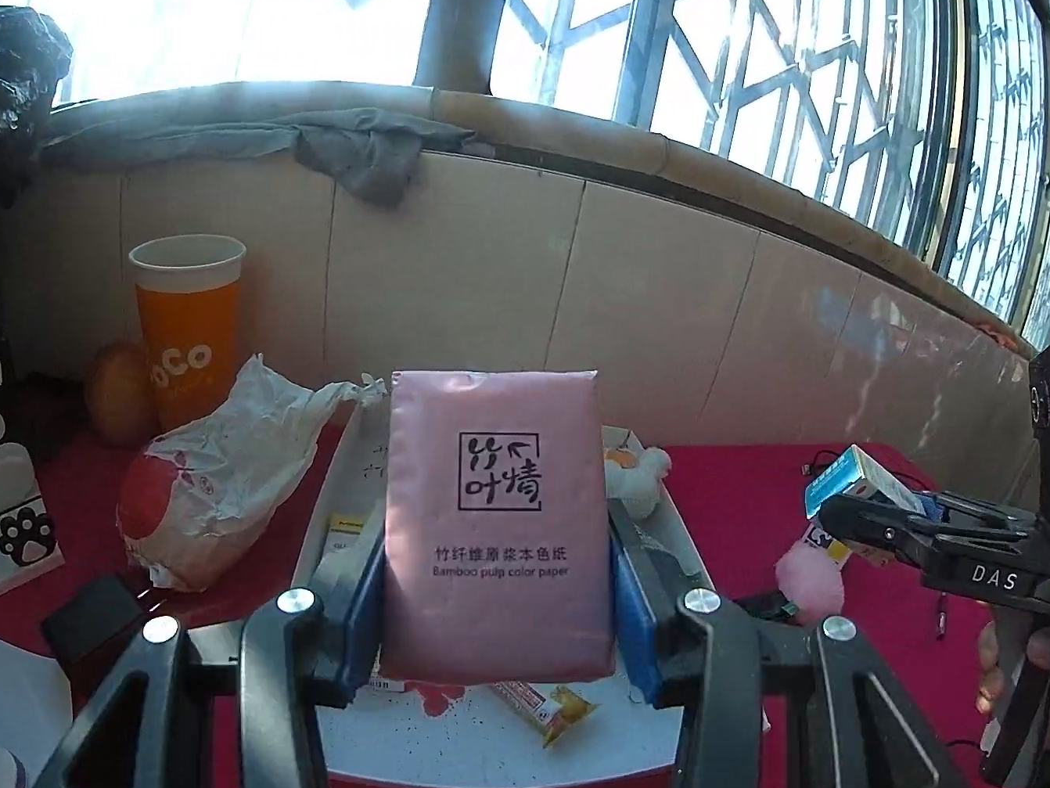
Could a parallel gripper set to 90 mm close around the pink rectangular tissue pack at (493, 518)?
Yes.
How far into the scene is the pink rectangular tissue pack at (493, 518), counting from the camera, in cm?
It's 10 cm away.
